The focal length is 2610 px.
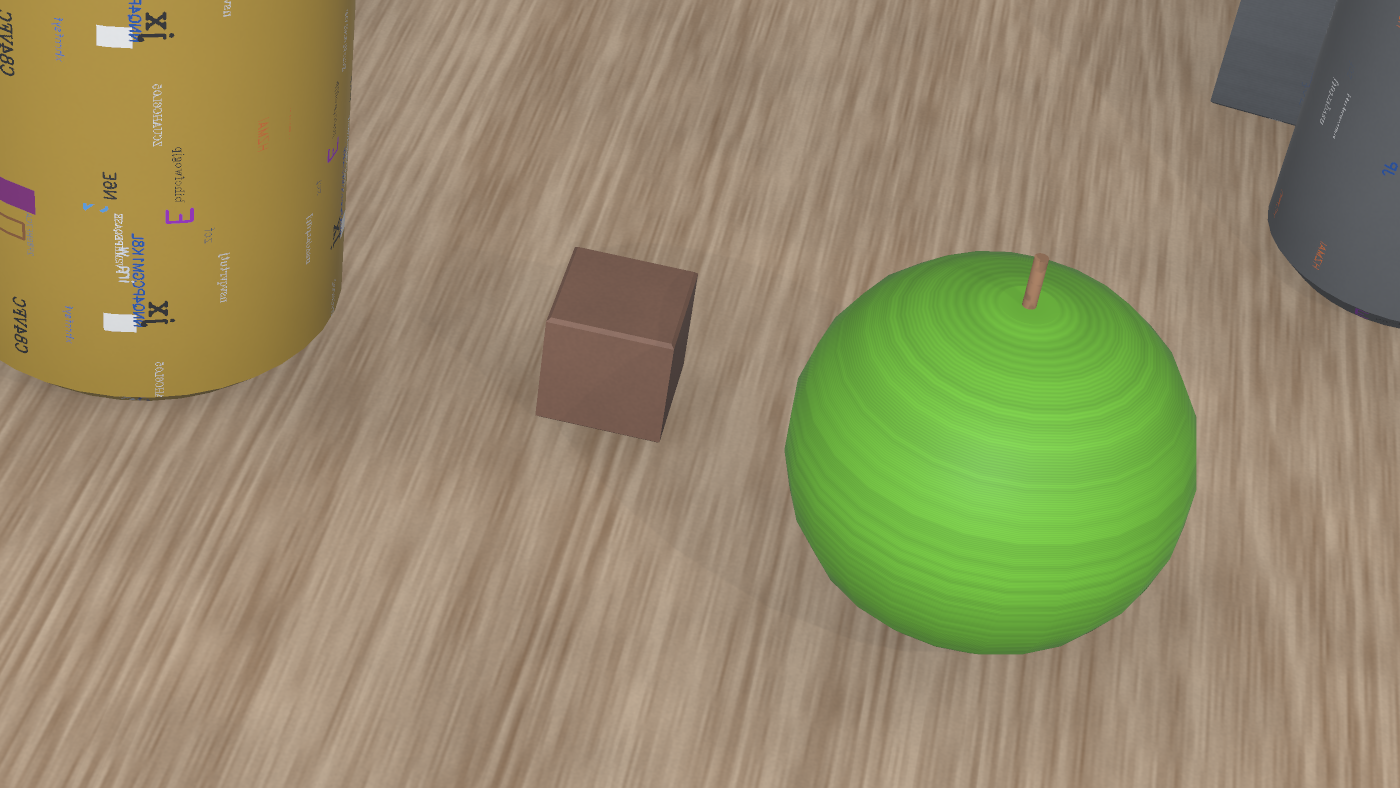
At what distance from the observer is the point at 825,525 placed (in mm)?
449

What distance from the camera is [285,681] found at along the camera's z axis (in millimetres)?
447

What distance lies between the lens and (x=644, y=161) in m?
0.579

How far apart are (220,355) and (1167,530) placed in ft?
0.583

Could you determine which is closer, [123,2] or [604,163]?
[123,2]

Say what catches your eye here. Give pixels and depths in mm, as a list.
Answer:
- block [615,344]: 493 mm

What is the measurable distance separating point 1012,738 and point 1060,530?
47 millimetres

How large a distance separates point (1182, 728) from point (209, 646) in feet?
0.566

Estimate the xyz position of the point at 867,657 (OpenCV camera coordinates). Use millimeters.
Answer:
(30, 47, 470)

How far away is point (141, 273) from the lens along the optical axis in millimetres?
470

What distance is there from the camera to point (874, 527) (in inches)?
17.29

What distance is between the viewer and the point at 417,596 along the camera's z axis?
1.532ft

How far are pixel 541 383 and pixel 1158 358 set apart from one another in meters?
0.122

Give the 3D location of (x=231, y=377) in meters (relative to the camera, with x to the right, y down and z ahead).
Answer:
(-0.089, -0.003, 0.494)

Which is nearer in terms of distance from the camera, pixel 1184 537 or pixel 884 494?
pixel 884 494

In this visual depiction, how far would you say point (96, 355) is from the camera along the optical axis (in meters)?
0.482

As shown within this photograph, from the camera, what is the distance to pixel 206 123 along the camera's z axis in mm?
454

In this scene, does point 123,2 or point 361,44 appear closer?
point 123,2
